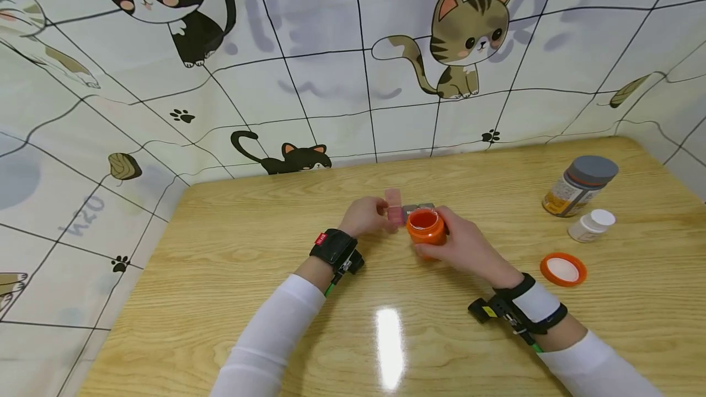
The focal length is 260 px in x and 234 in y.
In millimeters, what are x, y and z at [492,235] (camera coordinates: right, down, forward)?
(241, 66, 440)

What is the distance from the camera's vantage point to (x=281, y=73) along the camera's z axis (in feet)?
1.35

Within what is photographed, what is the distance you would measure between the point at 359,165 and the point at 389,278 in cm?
29.7

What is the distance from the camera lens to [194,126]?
1.554 ft

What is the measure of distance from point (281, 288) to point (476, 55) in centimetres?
45.6

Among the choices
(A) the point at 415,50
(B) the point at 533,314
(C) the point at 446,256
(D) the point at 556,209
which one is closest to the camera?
(B) the point at 533,314

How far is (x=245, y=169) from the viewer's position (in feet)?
2.05

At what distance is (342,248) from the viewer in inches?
14.21

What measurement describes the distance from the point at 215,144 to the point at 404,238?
16.88 inches

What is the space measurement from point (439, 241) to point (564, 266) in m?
0.19

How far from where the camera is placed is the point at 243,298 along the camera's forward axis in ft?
1.48

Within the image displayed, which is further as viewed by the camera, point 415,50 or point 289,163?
point 289,163

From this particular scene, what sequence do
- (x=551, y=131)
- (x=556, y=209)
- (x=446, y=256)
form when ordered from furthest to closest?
(x=551, y=131) > (x=556, y=209) > (x=446, y=256)

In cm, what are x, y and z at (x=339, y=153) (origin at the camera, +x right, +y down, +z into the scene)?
(-2.0, -11.2, 56.8)

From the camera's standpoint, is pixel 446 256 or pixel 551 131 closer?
pixel 446 256

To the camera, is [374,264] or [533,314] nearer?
[533,314]

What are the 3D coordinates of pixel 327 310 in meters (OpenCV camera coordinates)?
(-0.033, 0.193, 0.411)

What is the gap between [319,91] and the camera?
17.19 inches

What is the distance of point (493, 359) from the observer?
334 millimetres

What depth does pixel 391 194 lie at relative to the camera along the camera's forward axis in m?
0.48

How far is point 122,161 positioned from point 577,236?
80.0 centimetres

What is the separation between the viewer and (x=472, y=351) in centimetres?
34.3

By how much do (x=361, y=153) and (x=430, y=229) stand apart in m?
0.27
